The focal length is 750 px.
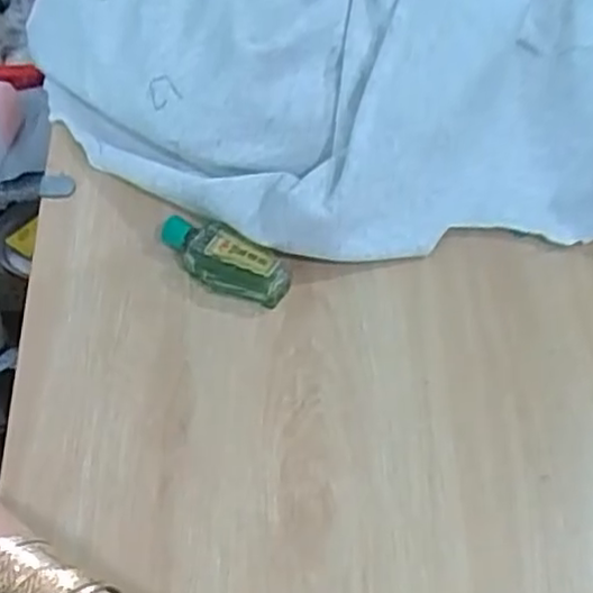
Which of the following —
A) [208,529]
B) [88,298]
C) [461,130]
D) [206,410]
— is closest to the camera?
[208,529]

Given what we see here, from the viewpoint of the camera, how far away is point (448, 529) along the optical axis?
38.5 cm

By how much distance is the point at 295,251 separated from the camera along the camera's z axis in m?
0.48

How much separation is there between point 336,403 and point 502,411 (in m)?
0.09

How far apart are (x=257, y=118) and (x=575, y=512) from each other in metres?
0.29

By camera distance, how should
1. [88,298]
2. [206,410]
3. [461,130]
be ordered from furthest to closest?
[461,130] → [88,298] → [206,410]

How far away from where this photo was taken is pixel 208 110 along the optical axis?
19.72 inches

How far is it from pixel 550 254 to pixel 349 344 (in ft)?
0.50

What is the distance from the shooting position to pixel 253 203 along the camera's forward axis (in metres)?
0.47

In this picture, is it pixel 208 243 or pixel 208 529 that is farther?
pixel 208 243

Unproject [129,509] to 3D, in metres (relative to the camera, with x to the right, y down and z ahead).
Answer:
(-0.088, 0.112, 0.376)

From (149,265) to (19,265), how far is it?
404 mm

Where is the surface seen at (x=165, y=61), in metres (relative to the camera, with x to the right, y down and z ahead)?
(-0.088, -0.149, 0.522)

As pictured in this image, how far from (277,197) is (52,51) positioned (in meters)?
0.26

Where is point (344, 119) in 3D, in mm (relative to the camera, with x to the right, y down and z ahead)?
(25, -101, 482)

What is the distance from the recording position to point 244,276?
46.6 cm

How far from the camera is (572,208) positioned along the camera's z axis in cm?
53.8

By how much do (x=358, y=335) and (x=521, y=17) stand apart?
0.23 metres

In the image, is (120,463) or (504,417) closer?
(120,463)

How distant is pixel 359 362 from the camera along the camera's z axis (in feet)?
1.47

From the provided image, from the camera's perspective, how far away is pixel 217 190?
1.583 ft

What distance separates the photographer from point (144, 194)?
52.6cm

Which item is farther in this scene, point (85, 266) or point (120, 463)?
point (85, 266)
